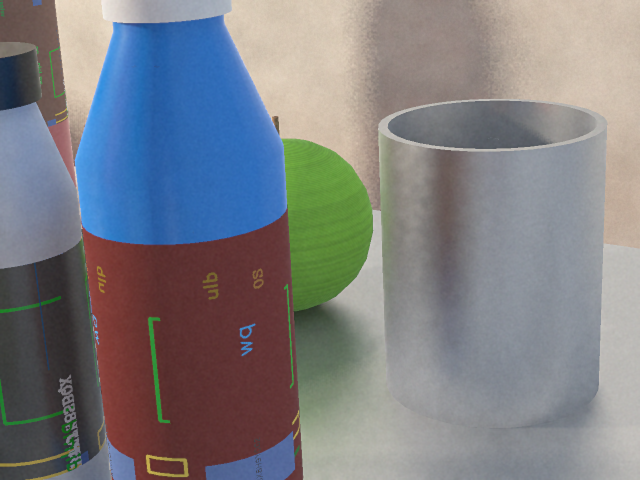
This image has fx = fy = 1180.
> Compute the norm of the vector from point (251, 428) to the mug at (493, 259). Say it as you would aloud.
ten centimetres
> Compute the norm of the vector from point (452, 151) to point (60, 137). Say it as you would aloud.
thirty-four centimetres
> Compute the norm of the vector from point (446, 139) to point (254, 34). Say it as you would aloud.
forty centimetres
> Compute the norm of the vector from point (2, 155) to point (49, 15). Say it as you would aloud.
thirty-three centimetres
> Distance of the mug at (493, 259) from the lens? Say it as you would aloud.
thirty-five centimetres
